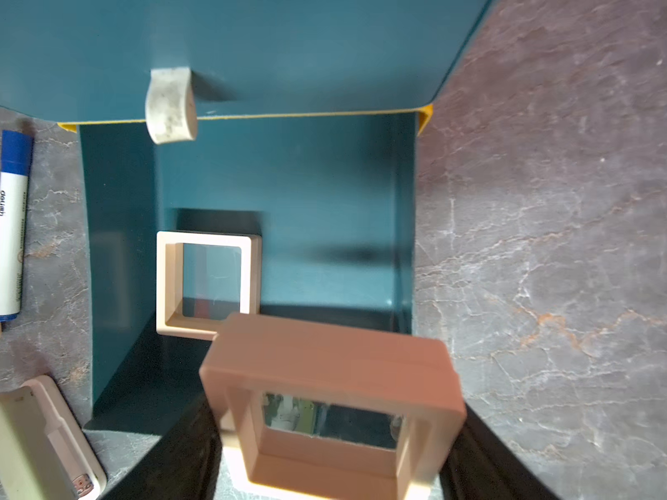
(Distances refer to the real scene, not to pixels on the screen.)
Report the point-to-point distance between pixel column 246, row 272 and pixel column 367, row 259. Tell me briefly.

Somewhere around 3.2 inches.

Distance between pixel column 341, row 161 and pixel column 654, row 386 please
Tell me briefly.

Somewhere around 9.6 inches.

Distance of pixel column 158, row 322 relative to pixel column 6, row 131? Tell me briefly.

7.5 inches or so.

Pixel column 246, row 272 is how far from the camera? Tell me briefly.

I'd say 7.3 inches.

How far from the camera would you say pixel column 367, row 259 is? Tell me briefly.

About 7.7 inches from the camera.

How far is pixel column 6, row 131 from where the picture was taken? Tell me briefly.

Pixel column 6, row 131 sits about 8.2 inches away.

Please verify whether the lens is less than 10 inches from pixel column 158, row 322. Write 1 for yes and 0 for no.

1

